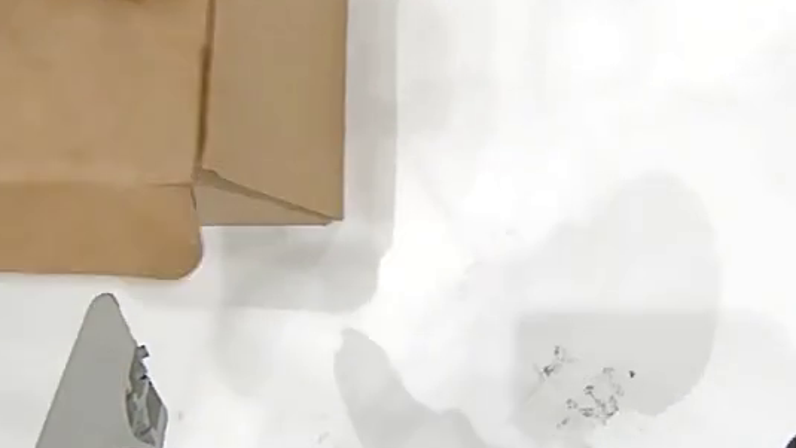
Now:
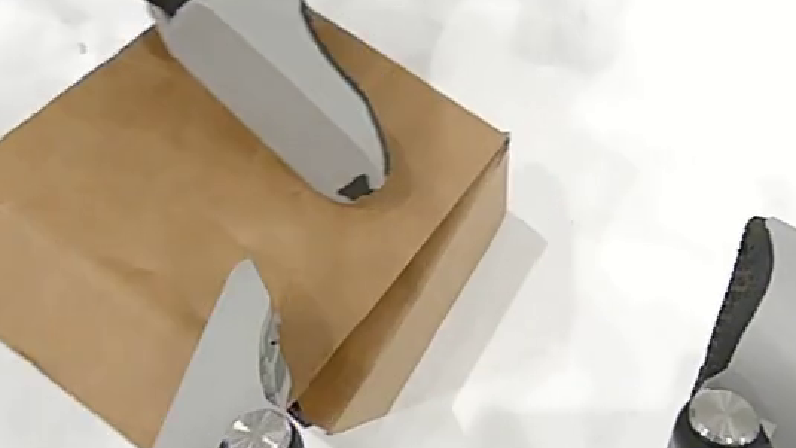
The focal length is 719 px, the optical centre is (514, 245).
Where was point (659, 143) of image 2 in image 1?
out of view
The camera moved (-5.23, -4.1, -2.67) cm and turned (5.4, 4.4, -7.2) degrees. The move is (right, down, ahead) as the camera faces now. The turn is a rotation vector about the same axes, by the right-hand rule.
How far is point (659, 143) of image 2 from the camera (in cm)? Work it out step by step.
In image 1: out of view, so can't triangulate
Depth by eye ≈ 24.6 cm
